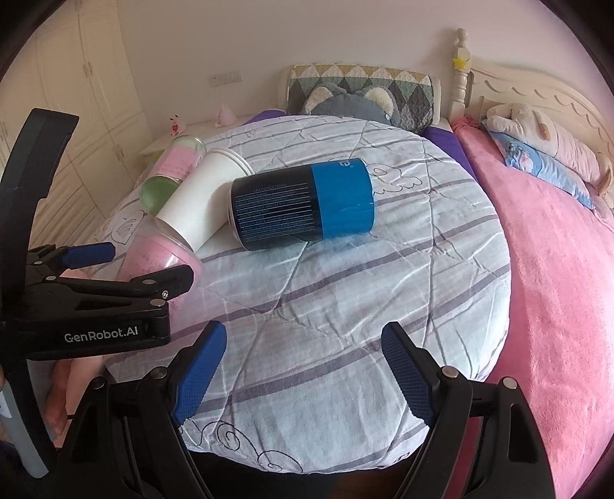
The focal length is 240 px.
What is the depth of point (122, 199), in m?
1.513
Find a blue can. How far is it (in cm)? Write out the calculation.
Pixel: (316, 201)
Endpoints: (228, 215), (372, 193)
Span in pixels = √((372 − 228)² + (215 − 193)²) = 146 px
Actual span ≈ 10.9 cm
Distance from the camera = focal length × actual span / span in pixels = 240 × 10.9 / 146 = 17.9 cm
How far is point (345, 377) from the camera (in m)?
0.130
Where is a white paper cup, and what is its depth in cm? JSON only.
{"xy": [195, 212], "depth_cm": 18.7}
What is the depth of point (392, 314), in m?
0.152
